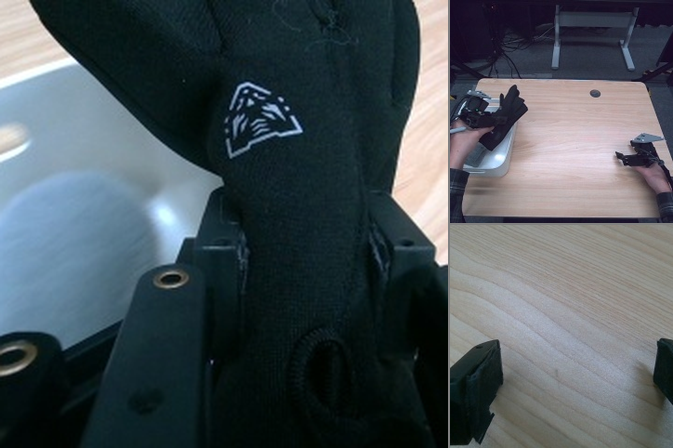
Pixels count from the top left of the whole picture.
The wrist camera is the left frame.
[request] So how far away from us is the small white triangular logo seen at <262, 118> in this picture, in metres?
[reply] 0.094
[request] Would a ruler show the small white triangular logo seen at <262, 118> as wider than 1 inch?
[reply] no
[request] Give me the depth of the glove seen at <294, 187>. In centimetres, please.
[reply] 8.9
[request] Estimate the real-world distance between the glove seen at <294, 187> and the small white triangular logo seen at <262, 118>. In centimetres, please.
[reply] 1.9
